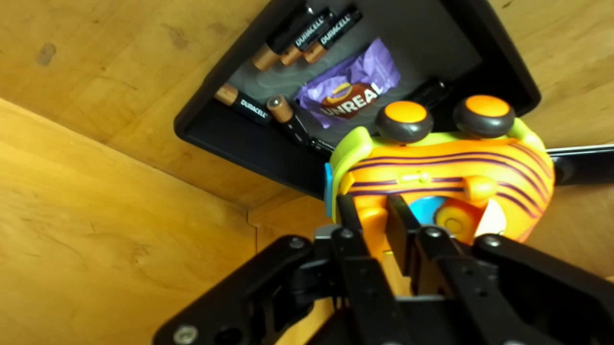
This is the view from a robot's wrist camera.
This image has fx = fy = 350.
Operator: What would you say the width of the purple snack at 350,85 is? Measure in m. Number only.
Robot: 0.033
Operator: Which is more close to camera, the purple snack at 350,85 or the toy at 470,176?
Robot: toy
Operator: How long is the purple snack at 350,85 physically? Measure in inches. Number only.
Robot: 2.6
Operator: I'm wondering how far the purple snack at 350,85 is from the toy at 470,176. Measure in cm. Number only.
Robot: 10.3
